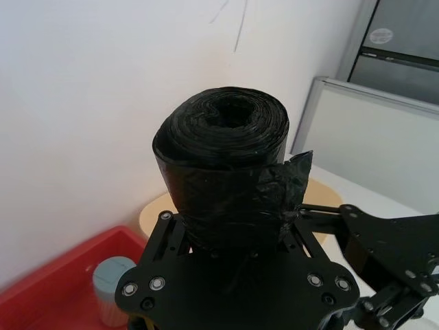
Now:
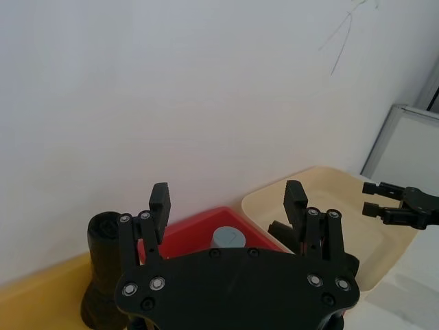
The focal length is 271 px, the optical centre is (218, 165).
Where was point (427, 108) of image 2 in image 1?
[348, 79]
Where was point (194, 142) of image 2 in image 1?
[41, 162]
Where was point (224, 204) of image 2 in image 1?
[122, 221]
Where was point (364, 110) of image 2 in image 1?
[283, 86]
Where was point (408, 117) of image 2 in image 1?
[329, 89]
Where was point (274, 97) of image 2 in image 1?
[159, 86]
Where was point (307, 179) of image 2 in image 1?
hidden
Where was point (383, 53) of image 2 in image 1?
[294, 22]
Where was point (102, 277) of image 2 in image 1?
out of view
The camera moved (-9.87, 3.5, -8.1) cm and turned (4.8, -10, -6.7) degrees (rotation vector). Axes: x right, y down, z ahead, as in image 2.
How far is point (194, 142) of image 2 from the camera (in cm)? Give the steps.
In image 1: (41, 162)
Lens distortion: small
With the camera's turn undone = (41, 162) rotated by (-4.8, 10, 6.7) degrees = (102, 168)
Parallax in x = 102 - 194 = -92 px
Pixels from centre = 102 - 218 = -116 px
Depth = (focal length * move right - pixels from centre * move ahead) / parallax = (271 * (-9.87) - (-116) * (-8.1)) / (-92) = (-2674.77 - 939.6) / (-92) = -3614.37 / (-92) = 39.3 cm
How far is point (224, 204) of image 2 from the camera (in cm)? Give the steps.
In image 1: (122, 221)
Lens distortion: small
With the camera's turn undone = (122, 221) rotated by (-4.8, 10, 6.7) degrees = (164, 233)
Parallax in x = 164 - 224 = -60 px
Pixels from centre = 164 - 218 = -54 px
Depth = (focal length * move right - pixels from centre * move ahead) / parallax = (271 * (-9.87) - (-54) * (-8.1)) / (-60) = (-2674.77 - 437.4) / (-60) = -3112.17 / (-60) = 51.9 cm
